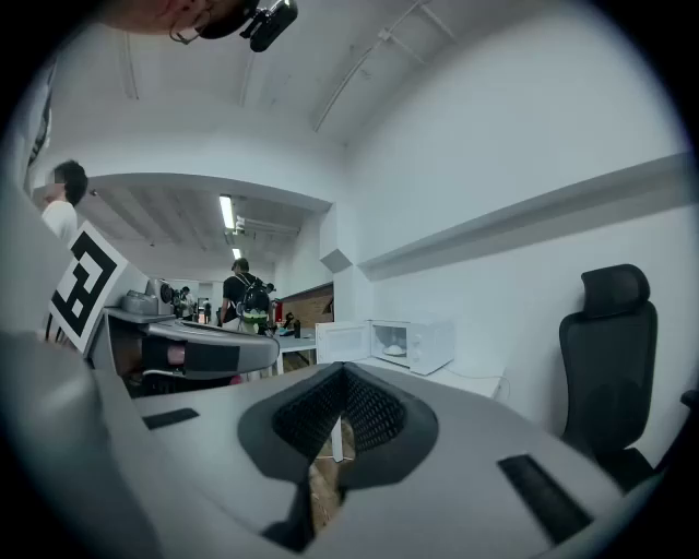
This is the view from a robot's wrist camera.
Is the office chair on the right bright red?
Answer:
No, it's black.
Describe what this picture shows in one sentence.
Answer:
A fisheye view past a gripper's jaws shows a white-walled room with a microwave on a table, a black office chair and a few people in the background.
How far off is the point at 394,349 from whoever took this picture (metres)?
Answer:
The z-distance from the camera to the point at 394,349 is 0.914 metres.
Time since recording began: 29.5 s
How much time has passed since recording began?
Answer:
29.5 seconds have passed since recording began.
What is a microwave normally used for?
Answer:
It is used for heating or cooking food.
